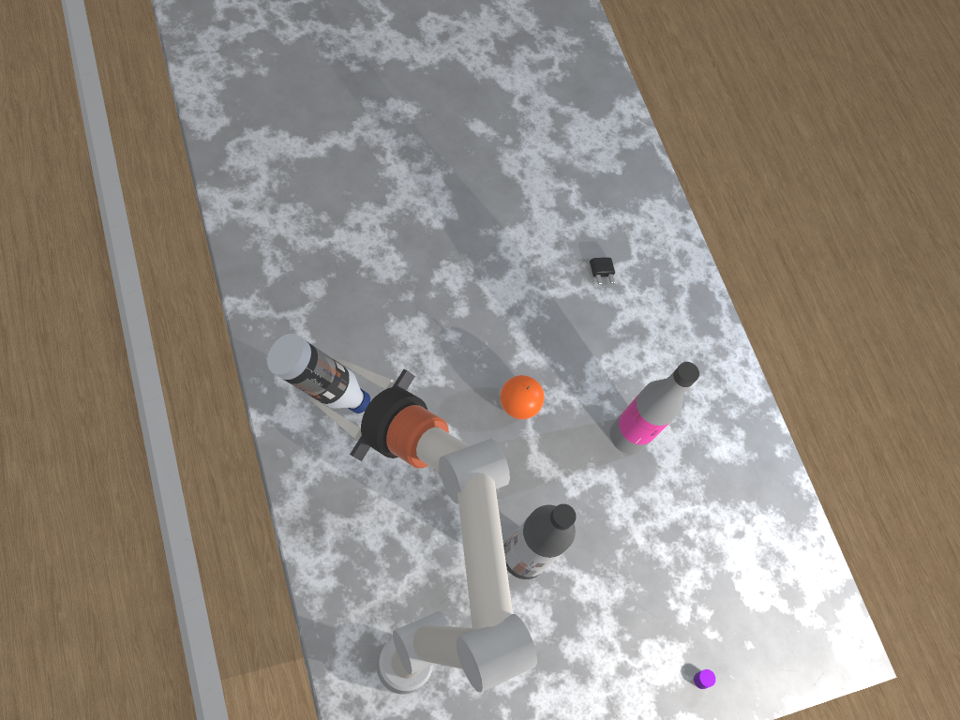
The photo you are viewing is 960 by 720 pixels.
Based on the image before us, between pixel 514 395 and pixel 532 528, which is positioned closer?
pixel 532 528

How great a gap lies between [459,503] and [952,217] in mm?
2606

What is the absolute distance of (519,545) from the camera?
136.5 cm

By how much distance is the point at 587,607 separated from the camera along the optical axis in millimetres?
1443

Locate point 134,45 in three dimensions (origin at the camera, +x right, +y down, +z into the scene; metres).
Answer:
(-0.918, -0.836, 2.754)

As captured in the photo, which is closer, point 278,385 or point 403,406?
point 403,406

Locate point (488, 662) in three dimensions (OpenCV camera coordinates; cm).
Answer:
(0.8, 27.4, 94.0)

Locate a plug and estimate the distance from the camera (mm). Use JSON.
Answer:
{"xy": [602, 268], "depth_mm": 1679}

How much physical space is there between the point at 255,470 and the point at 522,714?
113.7cm

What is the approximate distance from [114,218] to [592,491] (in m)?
0.77

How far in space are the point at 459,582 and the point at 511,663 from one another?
0.47 meters

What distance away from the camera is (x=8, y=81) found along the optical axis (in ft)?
8.60

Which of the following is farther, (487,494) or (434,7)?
(434,7)

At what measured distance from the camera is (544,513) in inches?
51.91

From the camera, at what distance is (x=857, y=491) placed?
2651mm

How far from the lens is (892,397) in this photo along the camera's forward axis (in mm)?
2805

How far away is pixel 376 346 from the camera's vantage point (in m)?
1.55

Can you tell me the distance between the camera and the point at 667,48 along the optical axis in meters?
3.19
